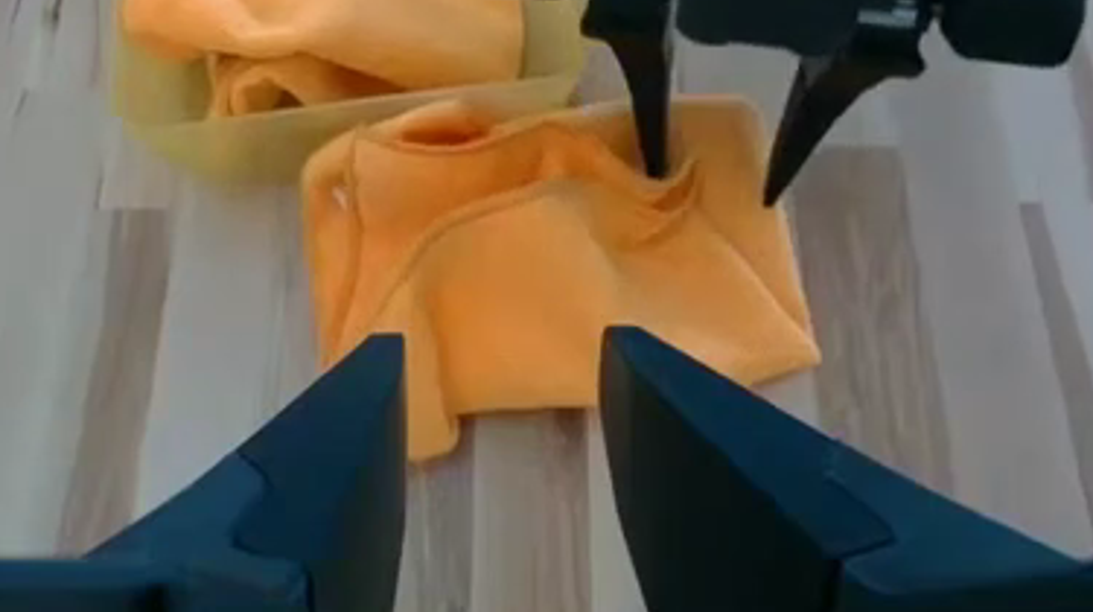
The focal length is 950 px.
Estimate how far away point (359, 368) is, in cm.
9.4
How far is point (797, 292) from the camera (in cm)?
35.8
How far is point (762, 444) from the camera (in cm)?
7.5
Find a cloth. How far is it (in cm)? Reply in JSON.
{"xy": [502, 243], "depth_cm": 34.4}
